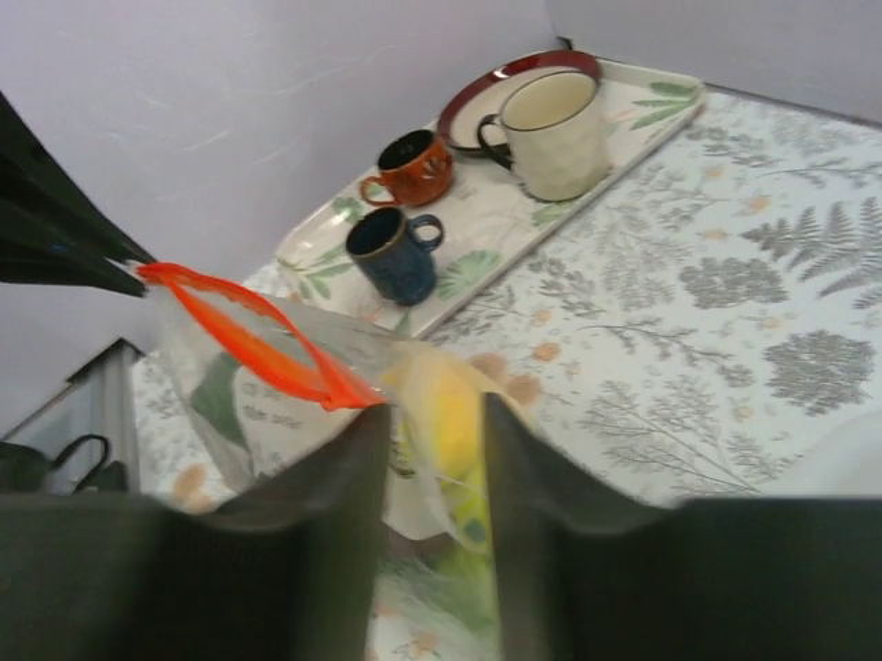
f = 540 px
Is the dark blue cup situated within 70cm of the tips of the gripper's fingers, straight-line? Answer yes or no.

Yes

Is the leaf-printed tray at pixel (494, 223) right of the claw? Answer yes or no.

Yes

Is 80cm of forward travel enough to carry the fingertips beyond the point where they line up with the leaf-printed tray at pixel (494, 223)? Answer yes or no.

Yes

